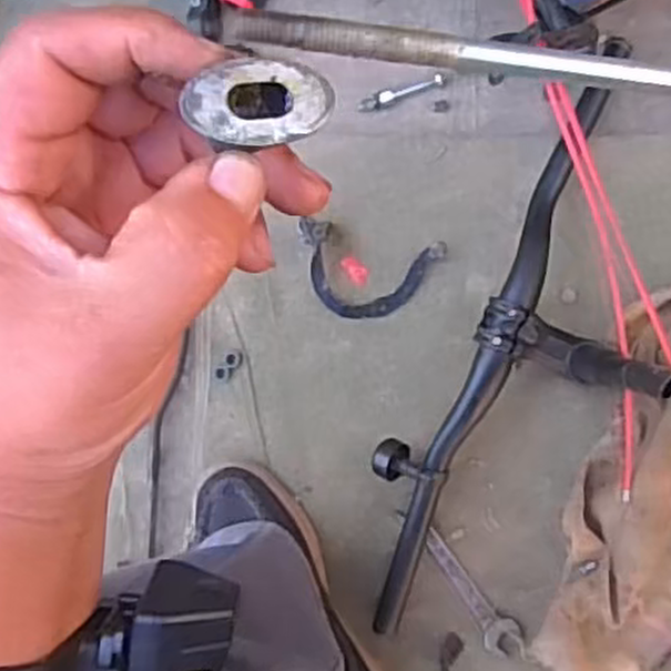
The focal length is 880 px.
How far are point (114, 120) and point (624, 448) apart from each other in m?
0.553

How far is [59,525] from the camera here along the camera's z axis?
25.7 centimetres

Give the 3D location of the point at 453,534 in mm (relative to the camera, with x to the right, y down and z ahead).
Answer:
(101, 168, 756)

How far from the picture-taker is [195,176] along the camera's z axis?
21.1 centimetres

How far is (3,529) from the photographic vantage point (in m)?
0.247

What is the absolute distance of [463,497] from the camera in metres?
0.757

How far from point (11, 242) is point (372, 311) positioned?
56.8 cm

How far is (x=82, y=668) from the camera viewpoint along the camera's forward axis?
27.5 cm

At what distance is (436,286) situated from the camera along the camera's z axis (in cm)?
76.4

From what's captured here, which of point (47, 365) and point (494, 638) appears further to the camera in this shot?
point (494, 638)

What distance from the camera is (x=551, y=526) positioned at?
2.368ft

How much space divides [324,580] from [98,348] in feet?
1.972

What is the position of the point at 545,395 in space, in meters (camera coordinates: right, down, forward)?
(0.178, 0.050, 0.738)

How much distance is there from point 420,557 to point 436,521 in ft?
0.106

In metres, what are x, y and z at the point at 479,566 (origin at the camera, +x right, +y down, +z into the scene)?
(0.122, 0.192, 0.744)

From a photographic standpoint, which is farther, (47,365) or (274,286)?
(274,286)

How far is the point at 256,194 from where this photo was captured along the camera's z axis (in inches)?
8.58

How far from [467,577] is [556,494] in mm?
103

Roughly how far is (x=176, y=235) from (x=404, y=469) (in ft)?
1.807

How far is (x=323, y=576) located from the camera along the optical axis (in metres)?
0.776
